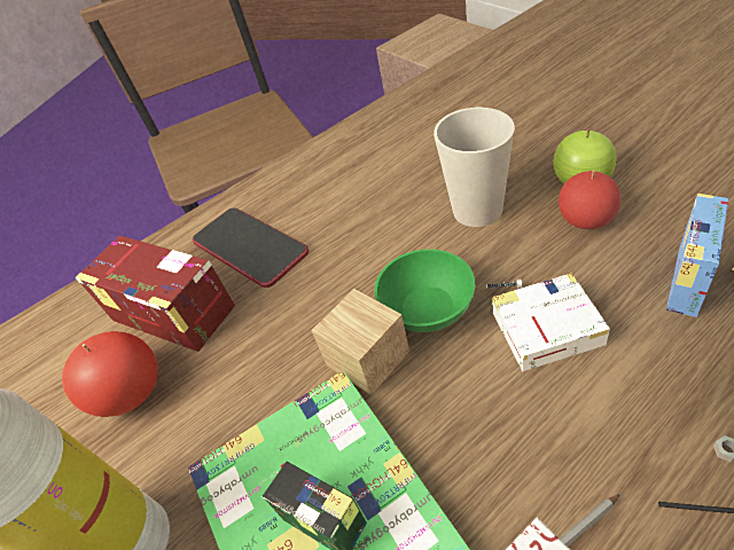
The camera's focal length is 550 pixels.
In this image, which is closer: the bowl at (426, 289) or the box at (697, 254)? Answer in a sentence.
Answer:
The box is nearer the lens.
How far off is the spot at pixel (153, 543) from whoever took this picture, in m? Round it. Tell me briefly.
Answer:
Roughly 0.44m from the viewpoint.
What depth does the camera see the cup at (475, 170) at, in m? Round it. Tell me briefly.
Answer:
Roughly 0.56m from the viewpoint.
